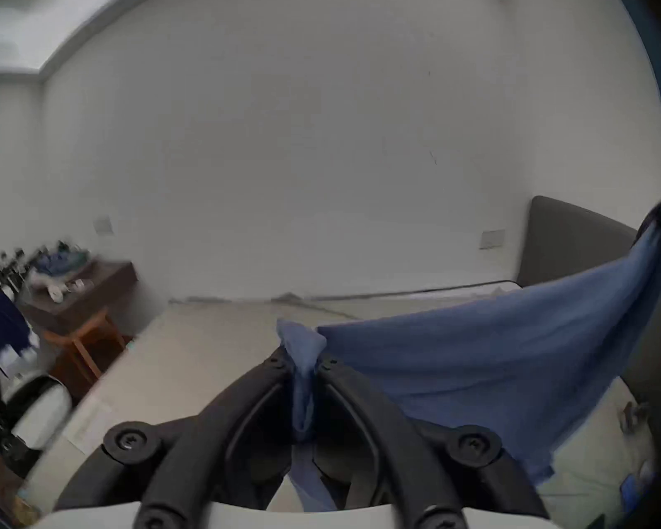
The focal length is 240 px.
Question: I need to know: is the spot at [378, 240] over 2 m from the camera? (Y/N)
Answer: N

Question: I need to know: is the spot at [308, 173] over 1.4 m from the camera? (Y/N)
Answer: N

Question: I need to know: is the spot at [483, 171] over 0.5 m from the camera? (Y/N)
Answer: Y

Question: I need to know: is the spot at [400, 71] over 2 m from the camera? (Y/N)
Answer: N

